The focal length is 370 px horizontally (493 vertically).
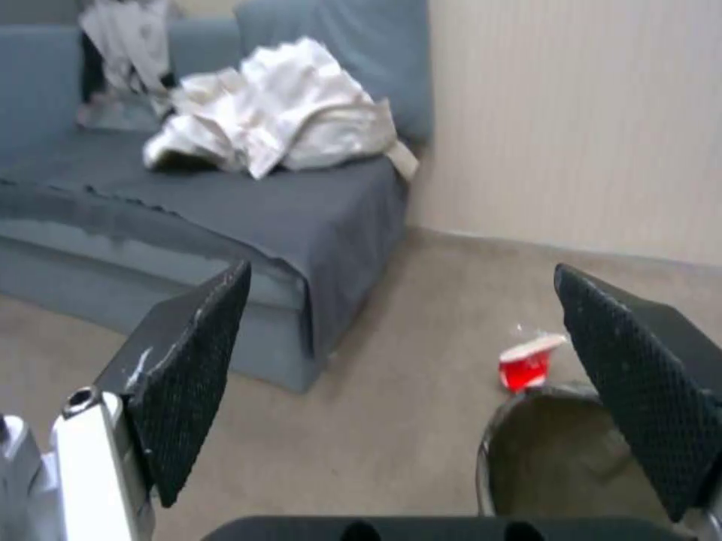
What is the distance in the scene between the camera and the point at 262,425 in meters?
0.714

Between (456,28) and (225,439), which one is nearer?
(225,439)

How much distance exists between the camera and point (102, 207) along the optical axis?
0.786m

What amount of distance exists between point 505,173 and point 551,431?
0.923m

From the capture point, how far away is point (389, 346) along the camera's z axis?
0.880 metres

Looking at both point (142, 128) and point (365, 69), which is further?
point (142, 128)

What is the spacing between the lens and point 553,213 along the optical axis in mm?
1196

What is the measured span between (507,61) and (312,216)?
0.761 m

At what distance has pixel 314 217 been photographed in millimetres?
711

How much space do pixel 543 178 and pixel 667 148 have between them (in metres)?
0.318

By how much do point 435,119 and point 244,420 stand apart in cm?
90.6

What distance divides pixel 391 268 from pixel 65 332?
2.911 feet

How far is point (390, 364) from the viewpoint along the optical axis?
32.89 inches

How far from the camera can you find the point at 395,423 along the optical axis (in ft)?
2.336

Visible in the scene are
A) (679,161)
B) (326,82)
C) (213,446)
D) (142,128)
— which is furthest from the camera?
(142,128)

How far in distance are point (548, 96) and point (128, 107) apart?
57.03 inches

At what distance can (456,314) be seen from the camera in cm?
97.1

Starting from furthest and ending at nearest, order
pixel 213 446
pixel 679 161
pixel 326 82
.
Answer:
pixel 679 161 → pixel 326 82 → pixel 213 446

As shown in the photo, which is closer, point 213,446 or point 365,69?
point 213,446

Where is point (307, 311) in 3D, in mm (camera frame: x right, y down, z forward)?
(-93, 47, 640)

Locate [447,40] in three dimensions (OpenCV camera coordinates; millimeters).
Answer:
(261, -540, 1129)

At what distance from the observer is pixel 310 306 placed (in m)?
0.635

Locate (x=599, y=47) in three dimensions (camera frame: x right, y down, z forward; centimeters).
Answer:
(65.4, -47.2, 101.9)
